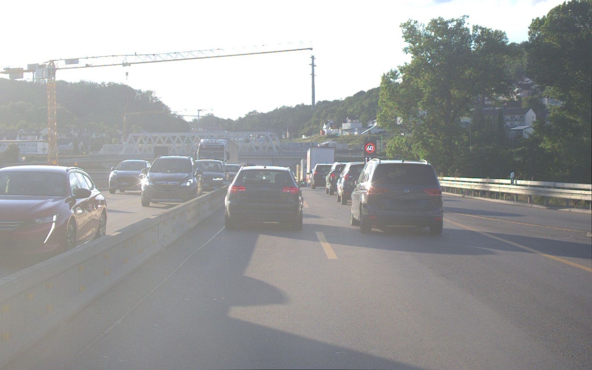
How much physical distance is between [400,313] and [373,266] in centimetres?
470

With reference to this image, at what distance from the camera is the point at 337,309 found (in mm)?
10962

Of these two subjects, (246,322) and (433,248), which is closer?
(246,322)

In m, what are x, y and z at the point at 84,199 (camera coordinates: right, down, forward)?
(-3.19, 0.28, 16.10)

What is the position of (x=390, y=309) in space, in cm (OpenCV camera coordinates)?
(100, 132, 1096)

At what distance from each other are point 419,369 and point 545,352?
1.35m

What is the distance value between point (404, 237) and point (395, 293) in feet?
29.5

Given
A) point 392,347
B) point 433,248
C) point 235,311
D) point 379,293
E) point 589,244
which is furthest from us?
point 589,244

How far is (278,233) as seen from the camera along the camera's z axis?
866 inches

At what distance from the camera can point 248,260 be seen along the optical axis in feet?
52.9

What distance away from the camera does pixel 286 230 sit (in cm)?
2292

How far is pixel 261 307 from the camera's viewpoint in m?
11.1

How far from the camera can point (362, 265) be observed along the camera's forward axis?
51.2 ft

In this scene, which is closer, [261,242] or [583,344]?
[583,344]

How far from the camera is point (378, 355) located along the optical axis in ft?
27.1

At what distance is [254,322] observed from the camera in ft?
32.9

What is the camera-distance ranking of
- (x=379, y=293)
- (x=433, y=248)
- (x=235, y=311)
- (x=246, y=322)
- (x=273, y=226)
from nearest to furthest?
(x=246, y=322) → (x=235, y=311) → (x=379, y=293) → (x=433, y=248) → (x=273, y=226)

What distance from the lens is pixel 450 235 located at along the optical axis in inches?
873

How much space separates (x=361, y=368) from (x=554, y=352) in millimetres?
1763

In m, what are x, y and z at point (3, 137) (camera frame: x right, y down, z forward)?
(-11.78, -1.74, 42.84)

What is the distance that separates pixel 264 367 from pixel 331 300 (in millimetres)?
3876

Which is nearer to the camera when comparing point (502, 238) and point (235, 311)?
point (235, 311)

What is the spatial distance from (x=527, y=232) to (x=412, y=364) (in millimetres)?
16550
